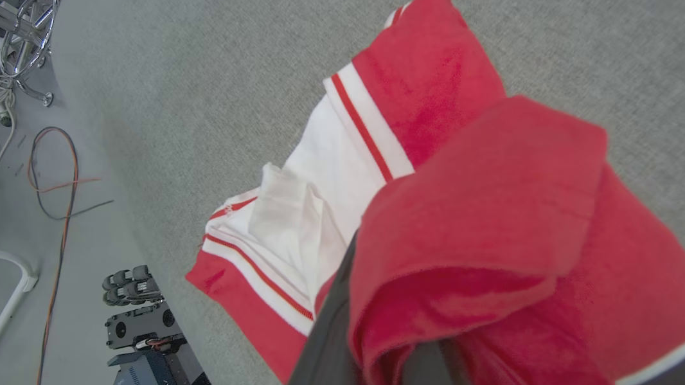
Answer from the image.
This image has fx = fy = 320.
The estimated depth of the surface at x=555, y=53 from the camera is 12.6 cm.
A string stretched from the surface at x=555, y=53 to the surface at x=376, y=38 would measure 7.8 cm.
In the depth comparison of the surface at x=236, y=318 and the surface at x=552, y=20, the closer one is the surface at x=552, y=20.
